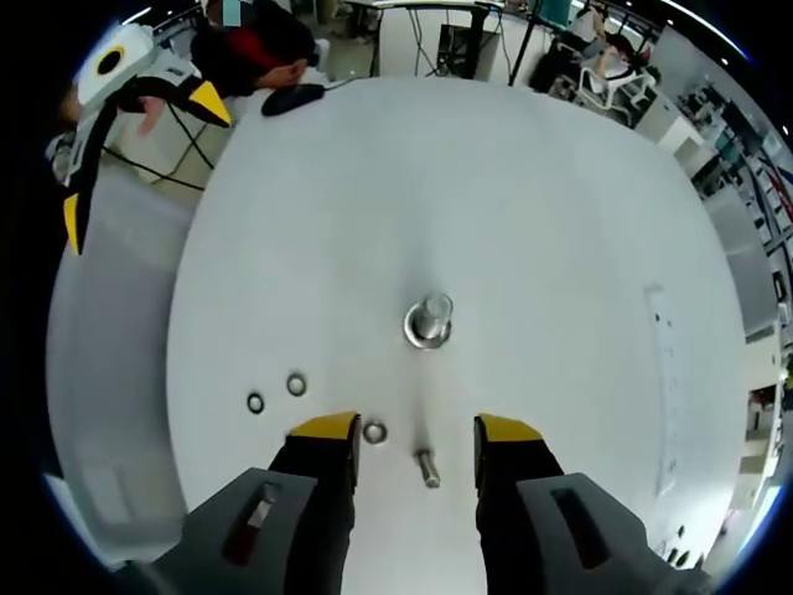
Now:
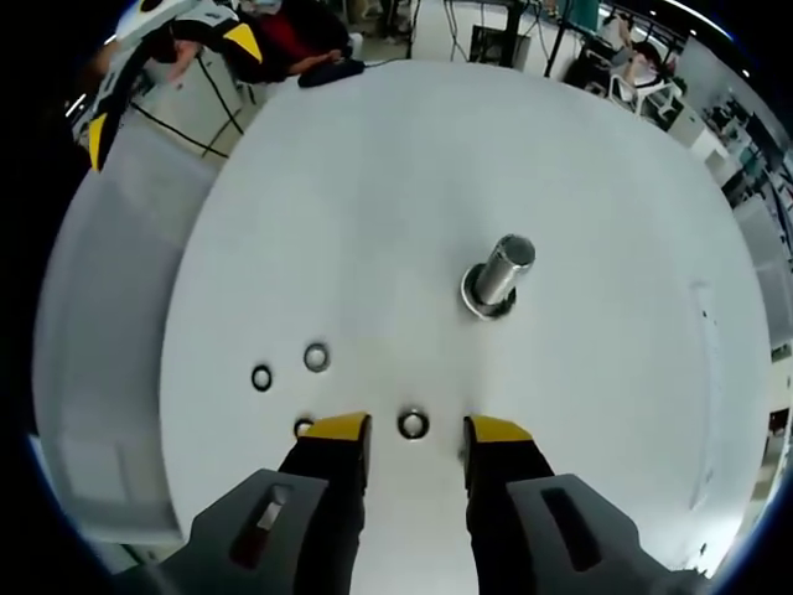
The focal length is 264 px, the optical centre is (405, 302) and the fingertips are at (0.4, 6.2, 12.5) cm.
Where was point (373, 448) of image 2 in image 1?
[360, 448]
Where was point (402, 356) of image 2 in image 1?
[363, 381]
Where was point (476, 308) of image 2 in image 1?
[418, 341]
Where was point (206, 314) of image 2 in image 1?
[199, 350]
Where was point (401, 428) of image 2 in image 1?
[365, 435]
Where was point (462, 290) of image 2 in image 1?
[406, 328]
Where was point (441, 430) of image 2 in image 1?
[398, 439]
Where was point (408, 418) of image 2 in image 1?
[370, 427]
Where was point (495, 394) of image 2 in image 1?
[438, 409]
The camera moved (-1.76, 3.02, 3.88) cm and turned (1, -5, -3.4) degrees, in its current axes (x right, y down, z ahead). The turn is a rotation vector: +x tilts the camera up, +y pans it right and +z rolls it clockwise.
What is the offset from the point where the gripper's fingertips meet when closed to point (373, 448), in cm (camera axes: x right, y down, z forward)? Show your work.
Match in image 1: (360, 448)
Lens distortion: too large to triangulate
Depth by eye ≈ 14.1 cm
Right of the camera ≈ -2.0 cm
Down from the camera ≈ 8.8 cm
From the fingertips = (right, down, depth) - fingertips = (-2.0, 8.8, 14.1) - (0.4, 6.2, 12.5) = (-2.4, 2.6, 1.6) cm
If I closed now, would that point be between the fingertips? no
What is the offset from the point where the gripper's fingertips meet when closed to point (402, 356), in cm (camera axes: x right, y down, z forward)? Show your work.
Match in image 1: (363, 381)
Lens distortion: too large to triangulate
Depth by eye ≈ 16.0 cm
Right of the camera = (x - centre x) · depth / focal length = (402 - 405) · 16.0 / 264 = -0.2 cm
Down from the camera = (y - centre y) · depth / focal length = (356 - 302) · 16.0 / 264 = 3.3 cm
From the fingertips = (right, down, depth) - fingertips = (-0.2, 3.3, 16.0) - (0.4, 6.2, 12.5) = (-0.6, -2.9, 3.5) cm
If I closed now, would that point be between the fingertips? no
